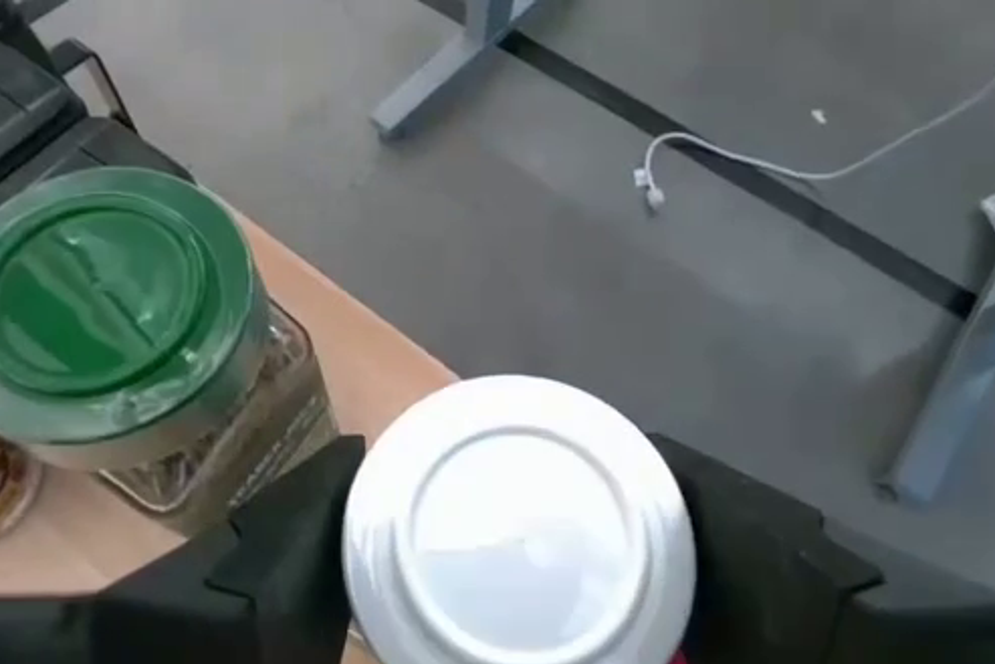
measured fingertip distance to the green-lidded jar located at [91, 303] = 67 mm
